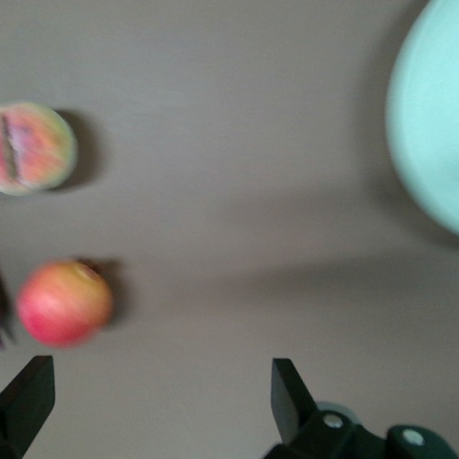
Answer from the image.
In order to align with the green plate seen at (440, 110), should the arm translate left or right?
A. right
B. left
A
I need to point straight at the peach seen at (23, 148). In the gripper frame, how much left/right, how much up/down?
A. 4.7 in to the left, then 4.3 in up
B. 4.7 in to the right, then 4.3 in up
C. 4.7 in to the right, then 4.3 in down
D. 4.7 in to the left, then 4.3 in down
A
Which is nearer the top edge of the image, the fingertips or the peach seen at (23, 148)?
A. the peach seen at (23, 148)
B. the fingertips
A
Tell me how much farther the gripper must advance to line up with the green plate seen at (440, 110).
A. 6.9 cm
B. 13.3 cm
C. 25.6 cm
B
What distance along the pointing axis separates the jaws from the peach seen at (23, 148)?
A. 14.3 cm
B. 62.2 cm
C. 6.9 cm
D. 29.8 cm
A
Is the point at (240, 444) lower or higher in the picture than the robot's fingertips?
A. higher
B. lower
B
